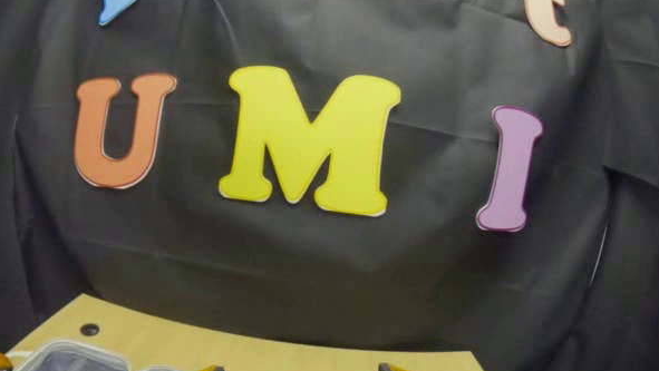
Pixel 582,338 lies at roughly 86.3 centimeters from the camera.
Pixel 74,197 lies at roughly 79.9 centimeters from the camera.
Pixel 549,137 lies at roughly 77.0 centimeters from the camera.
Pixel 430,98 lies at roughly 73.9 centimeters from the camera.
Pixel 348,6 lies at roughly 74.9 centimeters from the camera.
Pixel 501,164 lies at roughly 74.1 centimeters from the camera.
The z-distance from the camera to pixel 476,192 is 73.6 centimeters.
